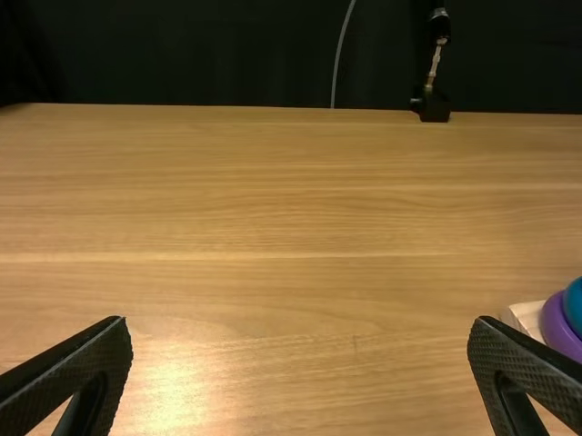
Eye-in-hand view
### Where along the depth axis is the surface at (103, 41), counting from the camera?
around 23.7 inches

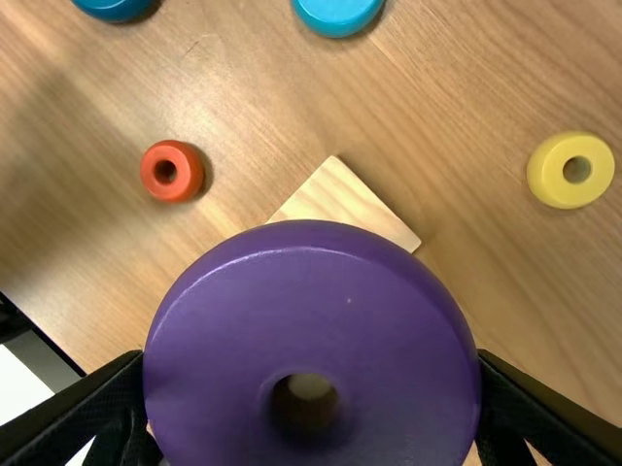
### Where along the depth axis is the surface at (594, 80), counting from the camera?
around 9.3 inches

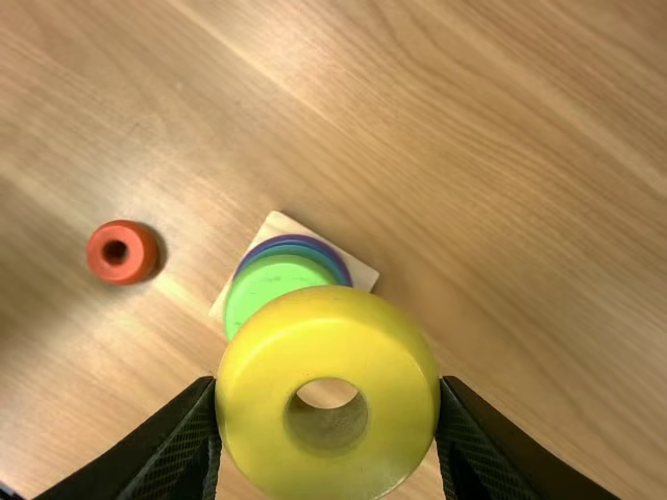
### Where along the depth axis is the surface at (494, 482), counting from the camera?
around 2.5 inches

